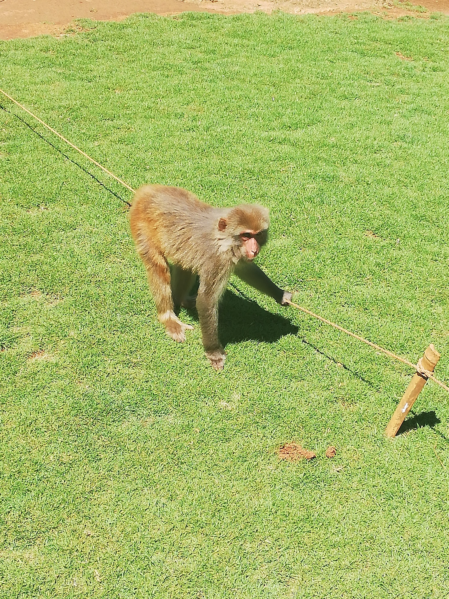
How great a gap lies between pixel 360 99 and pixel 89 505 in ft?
26.7

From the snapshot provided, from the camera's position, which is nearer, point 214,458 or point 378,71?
point 214,458

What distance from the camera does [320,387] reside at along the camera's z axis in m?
4.45

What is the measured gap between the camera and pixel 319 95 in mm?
9000

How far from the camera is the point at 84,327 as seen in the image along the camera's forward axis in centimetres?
484

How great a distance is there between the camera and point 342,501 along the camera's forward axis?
3.69 meters

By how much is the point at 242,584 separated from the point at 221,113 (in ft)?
23.0

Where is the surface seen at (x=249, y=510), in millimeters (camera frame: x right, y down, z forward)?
(178, 1518, 3613)

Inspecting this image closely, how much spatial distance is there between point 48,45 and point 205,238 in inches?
313

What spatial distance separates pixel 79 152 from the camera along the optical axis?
7.00 metres

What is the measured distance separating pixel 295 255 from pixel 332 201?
4.16 feet

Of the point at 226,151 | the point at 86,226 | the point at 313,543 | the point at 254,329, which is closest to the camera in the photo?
the point at 313,543

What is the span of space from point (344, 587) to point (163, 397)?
6.40ft

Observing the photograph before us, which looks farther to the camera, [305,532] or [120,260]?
[120,260]

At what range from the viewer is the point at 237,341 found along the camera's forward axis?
15.9ft

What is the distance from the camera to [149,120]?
8.02 meters

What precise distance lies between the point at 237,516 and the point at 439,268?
12.1ft

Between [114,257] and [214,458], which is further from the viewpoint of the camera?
[114,257]

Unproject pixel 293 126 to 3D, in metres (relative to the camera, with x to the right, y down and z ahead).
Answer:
(1.11, -2.79, 8.09)

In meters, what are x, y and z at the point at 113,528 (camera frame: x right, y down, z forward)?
(-0.77, 1.58, 3.47)

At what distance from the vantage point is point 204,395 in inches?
170

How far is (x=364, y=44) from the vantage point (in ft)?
35.8

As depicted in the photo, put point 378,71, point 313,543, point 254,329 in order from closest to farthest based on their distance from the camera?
point 313,543
point 254,329
point 378,71
